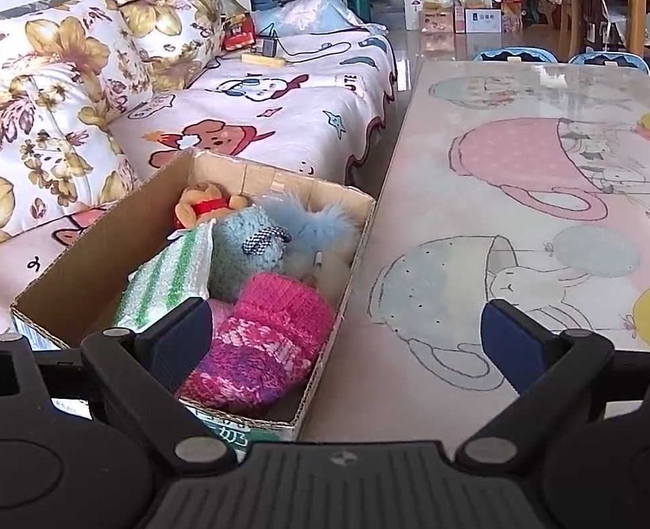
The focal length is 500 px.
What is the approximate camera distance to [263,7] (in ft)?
6.063

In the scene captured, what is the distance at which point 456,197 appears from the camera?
20.42 inches

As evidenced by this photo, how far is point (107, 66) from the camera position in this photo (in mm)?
990

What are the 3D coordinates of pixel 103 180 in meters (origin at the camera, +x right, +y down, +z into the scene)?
(-0.374, -0.130, 0.769)

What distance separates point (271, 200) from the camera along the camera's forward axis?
41.6 centimetres

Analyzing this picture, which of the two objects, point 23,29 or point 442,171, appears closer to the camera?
point 442,171

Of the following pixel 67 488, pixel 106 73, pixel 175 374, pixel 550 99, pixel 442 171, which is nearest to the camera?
pixel 67 488

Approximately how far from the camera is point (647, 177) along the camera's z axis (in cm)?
50.0

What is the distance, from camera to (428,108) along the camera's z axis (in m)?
0.778

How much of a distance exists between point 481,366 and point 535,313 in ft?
0.231

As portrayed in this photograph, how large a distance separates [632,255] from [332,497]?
1.418 feet

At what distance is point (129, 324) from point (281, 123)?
2.666ft

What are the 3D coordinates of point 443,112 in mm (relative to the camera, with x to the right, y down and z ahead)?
(189, -240, 753)

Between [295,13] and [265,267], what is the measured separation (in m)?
1.715

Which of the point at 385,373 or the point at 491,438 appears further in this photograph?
the point at 385,373

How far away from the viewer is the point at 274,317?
0.929 feet

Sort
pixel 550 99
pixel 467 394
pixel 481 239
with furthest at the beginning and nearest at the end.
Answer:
pixel 550 99
pixel 481 239
pixel 467 394

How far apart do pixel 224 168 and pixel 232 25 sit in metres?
1.538

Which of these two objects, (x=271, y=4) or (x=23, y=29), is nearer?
(x=23, y=29)

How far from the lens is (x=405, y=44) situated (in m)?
3.483

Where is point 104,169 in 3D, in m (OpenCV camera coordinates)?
(-0.376, -0.150, 0.773)

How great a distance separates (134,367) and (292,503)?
0.044m

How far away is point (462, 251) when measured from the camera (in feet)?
1.429
